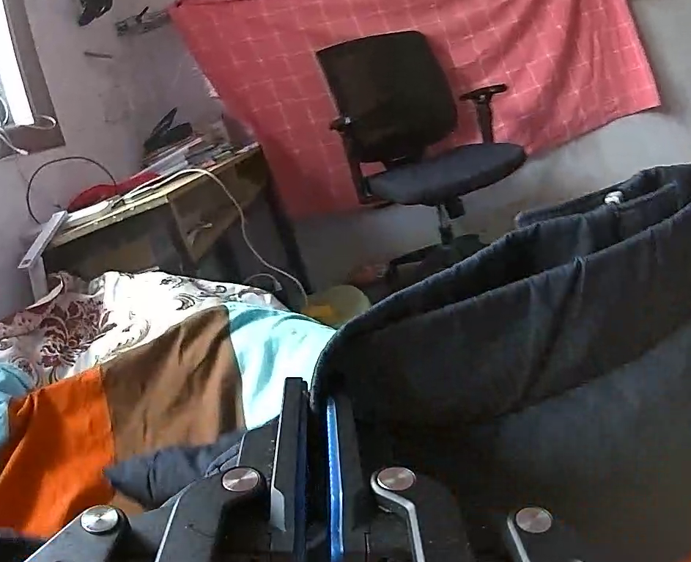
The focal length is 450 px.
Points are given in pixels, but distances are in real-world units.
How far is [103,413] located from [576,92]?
75.55 inches

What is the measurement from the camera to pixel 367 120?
146.5 centimetres

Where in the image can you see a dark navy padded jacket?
(585,353)

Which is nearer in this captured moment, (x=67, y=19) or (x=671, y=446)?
(x=671, y=446)

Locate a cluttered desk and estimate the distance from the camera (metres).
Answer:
[160, 213], 0.759 metres

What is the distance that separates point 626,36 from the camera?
1.423 metres

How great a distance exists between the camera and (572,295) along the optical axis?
14.5 centimetres

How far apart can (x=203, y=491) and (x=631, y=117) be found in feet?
6.945

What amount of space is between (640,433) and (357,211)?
1.706 meters

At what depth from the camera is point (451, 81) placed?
1.578 meters

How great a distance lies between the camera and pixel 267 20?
1.477 metres

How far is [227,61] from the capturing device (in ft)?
4.986

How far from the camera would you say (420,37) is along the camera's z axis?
4.866ft

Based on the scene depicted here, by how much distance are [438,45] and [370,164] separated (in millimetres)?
552

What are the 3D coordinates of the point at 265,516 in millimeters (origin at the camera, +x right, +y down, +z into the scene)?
(-13, 39, 67)

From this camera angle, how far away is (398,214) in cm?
180.6

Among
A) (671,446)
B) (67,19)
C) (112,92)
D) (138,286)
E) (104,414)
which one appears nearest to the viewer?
(671,446)

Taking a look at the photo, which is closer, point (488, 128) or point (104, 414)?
point (104, 414)

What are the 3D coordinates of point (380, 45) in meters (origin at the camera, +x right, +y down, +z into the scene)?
(0.140, -0.842, 1.455)

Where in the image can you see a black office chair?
(417, 147)
